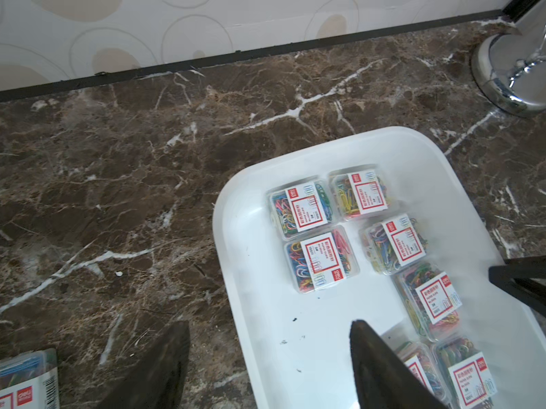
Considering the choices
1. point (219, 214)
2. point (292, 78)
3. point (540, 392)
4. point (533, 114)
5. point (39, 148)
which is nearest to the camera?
point (219, 214)

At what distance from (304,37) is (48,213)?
0.41m

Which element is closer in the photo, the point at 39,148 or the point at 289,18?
the point at 39,148

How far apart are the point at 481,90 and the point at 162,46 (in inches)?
19.69

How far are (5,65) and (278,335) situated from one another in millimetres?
424

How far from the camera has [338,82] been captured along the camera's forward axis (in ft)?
1.12

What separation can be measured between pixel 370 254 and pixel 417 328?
3.44 inches

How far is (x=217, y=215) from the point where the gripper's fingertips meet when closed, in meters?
0.11

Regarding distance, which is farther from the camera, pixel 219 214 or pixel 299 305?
pixel 299 305

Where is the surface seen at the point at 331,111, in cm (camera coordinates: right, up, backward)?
(8.2, 12.3, -32.6)

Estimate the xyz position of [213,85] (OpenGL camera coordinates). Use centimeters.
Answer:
(-8.0, 15.0, -30.6)

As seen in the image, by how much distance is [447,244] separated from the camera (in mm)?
258

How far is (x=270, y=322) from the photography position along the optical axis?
240 millimetres

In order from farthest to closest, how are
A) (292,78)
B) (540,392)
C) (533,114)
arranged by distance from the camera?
1. (533,114)
2. (292,78)
3. (540,392)

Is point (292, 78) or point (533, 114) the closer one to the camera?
point (292, 78)

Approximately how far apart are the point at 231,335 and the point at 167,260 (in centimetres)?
9.8

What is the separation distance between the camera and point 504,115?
377 millimetres

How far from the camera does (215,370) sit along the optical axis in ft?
0.73

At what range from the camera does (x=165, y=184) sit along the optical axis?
261 millimetres

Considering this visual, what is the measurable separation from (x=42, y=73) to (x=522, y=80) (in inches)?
27.34

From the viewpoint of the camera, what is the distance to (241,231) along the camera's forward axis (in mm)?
259

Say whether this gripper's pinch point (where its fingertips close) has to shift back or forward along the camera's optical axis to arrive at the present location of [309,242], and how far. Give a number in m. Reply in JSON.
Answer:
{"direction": "forward", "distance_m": 0.145}

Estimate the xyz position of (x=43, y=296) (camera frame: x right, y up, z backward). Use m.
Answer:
(-0.219, -0.082, -0.214)

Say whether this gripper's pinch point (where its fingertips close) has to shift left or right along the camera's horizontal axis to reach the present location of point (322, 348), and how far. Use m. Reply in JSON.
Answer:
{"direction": "right", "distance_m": 0.053}

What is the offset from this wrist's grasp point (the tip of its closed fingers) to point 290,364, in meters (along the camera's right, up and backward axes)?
(0.019, -0.100, -0.136)

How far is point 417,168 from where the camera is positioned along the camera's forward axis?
266 mm

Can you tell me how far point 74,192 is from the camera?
0.797 feet
